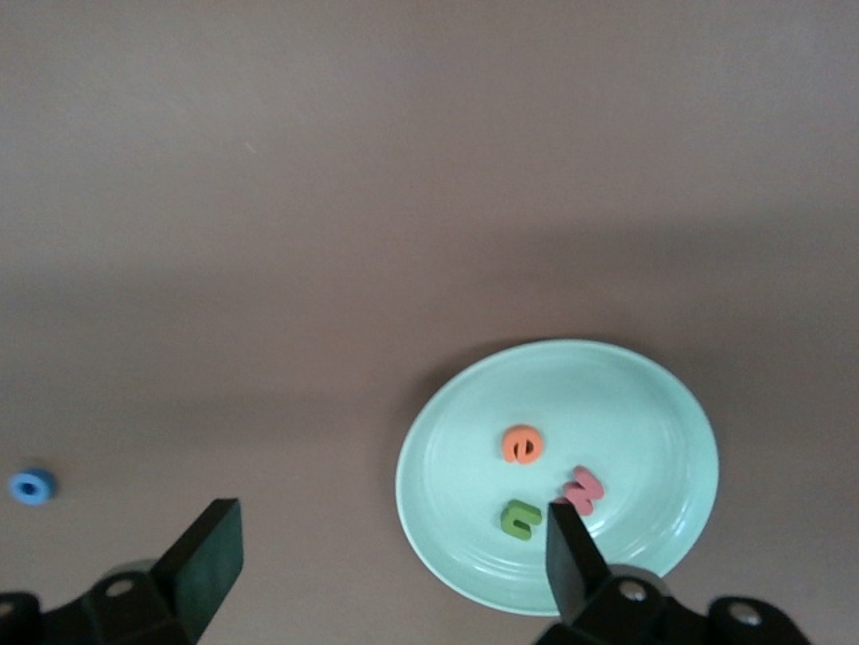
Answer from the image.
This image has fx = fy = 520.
Q: Does reaching the blue plate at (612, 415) mean moving the hand left or right?
A: right
Q: Along the direction of approach, how far does the blue plate lie ahead of the tips, in cm? Number only.
A: 16.0
